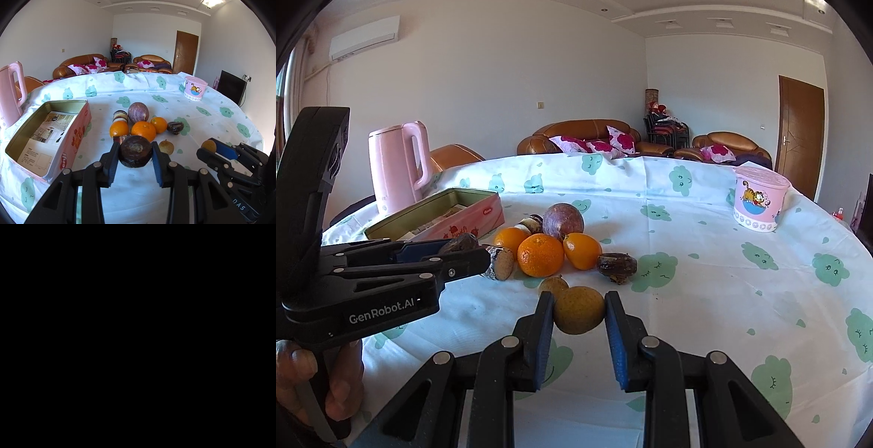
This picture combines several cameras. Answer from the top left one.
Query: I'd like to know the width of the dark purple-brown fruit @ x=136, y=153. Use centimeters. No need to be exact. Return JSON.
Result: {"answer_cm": 3}
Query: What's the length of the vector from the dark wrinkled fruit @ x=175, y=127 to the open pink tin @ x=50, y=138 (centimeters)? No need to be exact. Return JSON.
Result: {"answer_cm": 27}
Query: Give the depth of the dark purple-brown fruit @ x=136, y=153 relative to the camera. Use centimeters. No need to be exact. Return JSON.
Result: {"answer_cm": 10}
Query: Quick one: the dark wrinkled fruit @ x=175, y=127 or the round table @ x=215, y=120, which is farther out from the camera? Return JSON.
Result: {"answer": "round table"}
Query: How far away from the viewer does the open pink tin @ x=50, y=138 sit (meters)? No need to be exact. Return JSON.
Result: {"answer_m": 0.18}
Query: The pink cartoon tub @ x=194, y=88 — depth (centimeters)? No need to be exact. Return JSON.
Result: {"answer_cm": 36}
